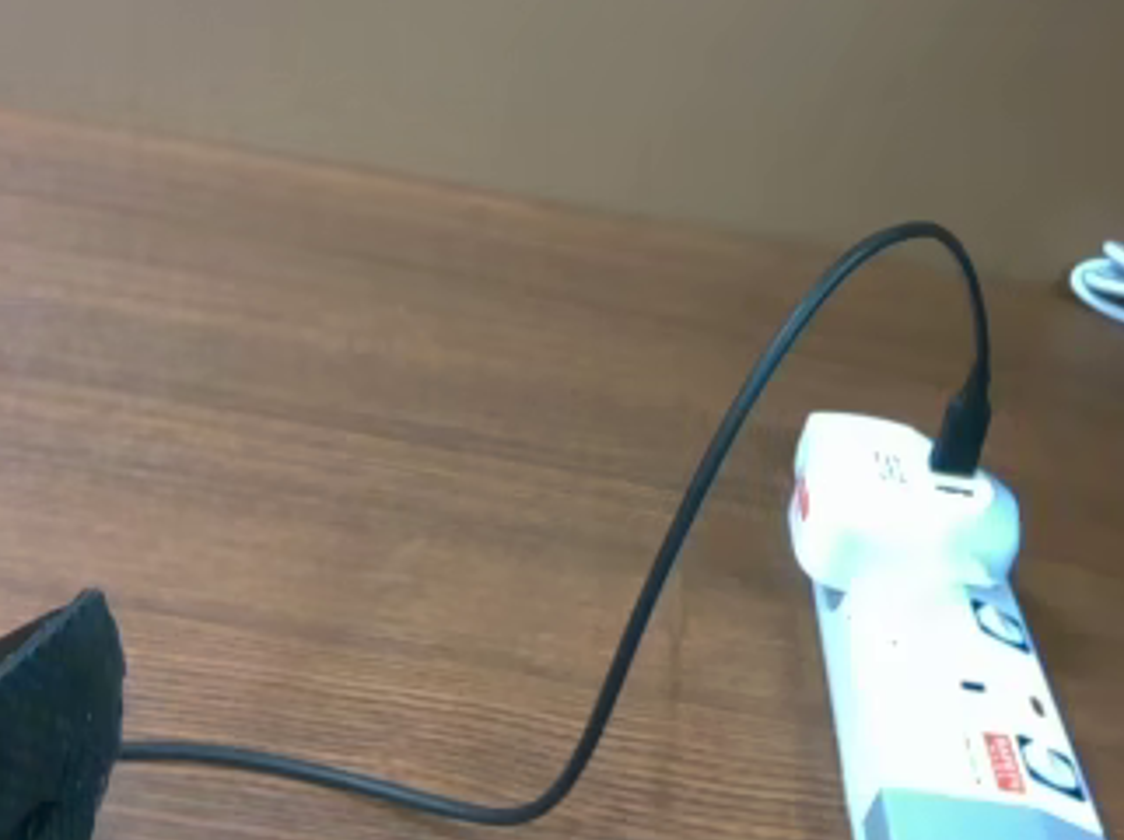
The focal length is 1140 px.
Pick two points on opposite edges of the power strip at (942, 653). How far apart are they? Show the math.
True size: about 6.5 cm
Opposite edges: (826, 676), (1029, 636)
Apparent size = sqrt((1029 - 826)^2 + (676 - 636)^2) = 207 px
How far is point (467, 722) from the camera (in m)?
0.31
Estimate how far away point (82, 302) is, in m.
0.44
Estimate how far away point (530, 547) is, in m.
0.37
